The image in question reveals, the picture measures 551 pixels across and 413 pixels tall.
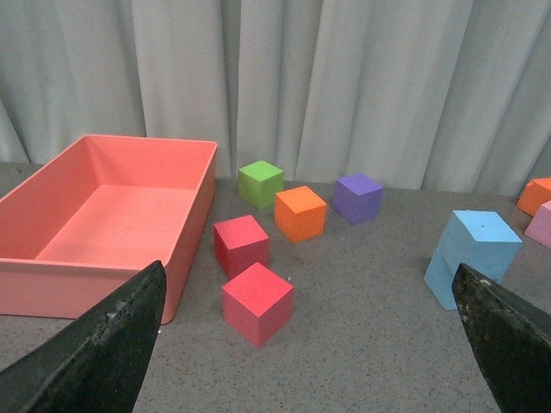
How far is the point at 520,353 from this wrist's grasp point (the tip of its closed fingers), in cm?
5.3

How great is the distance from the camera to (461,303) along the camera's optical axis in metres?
0.096

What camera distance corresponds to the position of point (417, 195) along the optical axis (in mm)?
709

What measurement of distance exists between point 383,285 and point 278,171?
271mm

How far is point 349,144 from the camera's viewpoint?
0.693 meters

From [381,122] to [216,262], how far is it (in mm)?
409

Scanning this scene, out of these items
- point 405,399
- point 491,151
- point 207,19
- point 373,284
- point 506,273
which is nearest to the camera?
point 405,399

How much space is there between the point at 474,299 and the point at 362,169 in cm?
65.2

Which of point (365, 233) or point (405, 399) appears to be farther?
point (365, 233)

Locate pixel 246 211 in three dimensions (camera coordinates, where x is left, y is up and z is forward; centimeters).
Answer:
(5.2, 0.1, 62.8)

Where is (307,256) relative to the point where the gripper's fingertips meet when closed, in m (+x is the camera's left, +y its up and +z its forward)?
(-0.040, -0.051, 0.426)

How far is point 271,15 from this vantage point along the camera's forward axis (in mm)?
551

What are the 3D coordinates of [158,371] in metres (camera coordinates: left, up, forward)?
(0.123, -0.169, 0.362)

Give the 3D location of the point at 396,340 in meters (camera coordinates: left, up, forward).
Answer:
(-0.146, -0.154, 0.411)

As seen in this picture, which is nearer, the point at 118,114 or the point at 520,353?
the point at 520,353

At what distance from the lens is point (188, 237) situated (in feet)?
1.495

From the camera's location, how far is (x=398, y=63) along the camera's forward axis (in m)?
0.592

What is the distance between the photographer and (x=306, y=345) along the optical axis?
1.304 ft

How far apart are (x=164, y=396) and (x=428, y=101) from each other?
2.021 ft

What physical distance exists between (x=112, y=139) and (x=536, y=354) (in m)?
0.668

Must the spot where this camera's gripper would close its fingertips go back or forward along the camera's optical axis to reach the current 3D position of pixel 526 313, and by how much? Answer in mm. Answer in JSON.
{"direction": "back", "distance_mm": 26}

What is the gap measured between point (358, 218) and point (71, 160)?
19.57 inches

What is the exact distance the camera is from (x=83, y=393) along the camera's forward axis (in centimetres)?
6.4

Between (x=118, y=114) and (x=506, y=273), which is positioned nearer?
(x=506, y=273)

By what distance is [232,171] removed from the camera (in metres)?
0.726

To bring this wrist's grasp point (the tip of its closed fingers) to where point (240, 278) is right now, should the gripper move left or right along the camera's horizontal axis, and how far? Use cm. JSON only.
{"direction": "left", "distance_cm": 5.0}

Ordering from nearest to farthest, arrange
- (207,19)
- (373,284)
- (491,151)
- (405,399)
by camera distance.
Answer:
(405,399)
(373,284)
(207,19)
(491,151)
